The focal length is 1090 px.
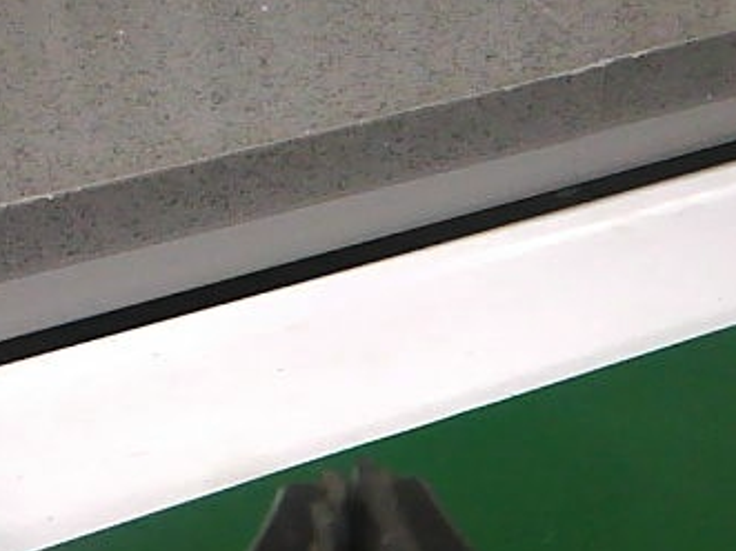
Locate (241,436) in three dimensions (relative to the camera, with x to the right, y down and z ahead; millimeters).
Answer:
(-61, 77, 518)

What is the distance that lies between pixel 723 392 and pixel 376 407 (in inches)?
6.51

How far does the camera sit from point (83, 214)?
0.537 m

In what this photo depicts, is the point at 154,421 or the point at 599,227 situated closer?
the point at 154,421

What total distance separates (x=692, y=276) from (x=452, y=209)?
13.9 cm

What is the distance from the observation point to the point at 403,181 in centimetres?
60.2

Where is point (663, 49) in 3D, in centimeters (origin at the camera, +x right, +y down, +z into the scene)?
(16.4, -12.5, 61.6)

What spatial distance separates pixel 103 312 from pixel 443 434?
0.244 metres

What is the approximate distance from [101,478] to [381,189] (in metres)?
0.217

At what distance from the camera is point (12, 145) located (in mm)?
561

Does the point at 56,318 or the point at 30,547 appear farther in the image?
the point at 56,318

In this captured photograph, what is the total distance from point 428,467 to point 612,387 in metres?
0.085

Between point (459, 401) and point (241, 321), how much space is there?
13.2 cm

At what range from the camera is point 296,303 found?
1.946 ft

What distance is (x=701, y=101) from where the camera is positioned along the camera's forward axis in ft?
2.126

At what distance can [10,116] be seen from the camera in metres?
0.585

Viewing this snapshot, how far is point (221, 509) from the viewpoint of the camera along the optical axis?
0.399 meters

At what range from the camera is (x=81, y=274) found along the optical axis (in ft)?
1.851

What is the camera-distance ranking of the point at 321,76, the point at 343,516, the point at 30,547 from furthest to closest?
the point at 321,76 > the point at 30,547 > the point at 343,516

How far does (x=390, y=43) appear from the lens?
2.069 feet

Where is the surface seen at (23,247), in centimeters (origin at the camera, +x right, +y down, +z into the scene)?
(-17.0, -1.4, 53.6)

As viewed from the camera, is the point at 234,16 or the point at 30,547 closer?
the point at 30,547

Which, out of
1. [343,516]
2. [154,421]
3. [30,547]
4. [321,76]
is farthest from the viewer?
[321,76]
